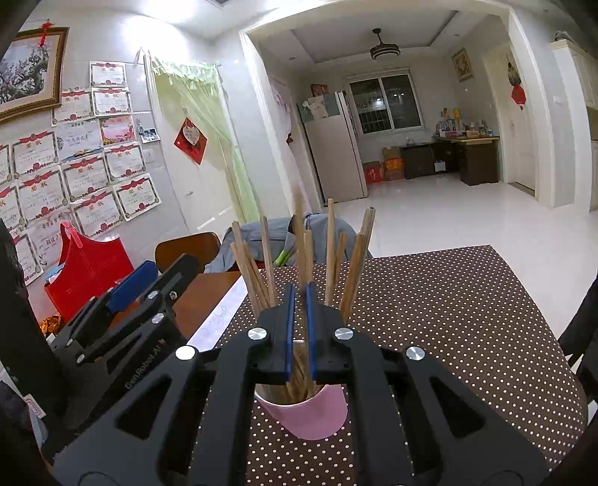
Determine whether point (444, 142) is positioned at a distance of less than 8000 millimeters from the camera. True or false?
True
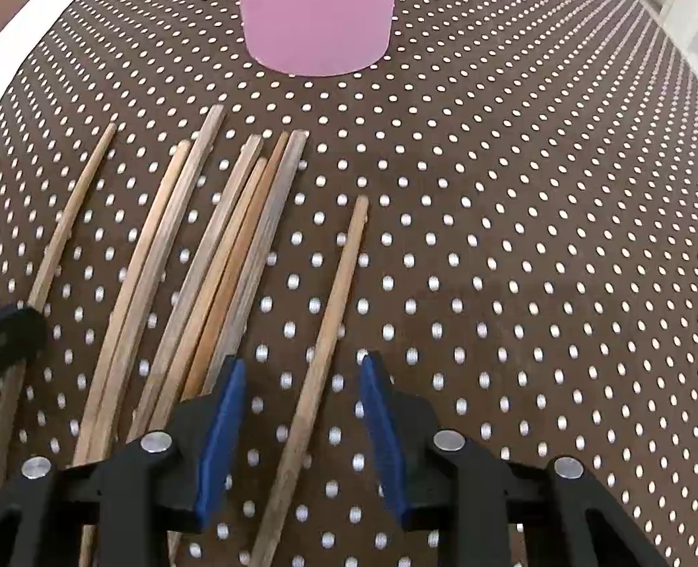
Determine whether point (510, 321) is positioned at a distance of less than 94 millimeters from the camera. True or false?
False
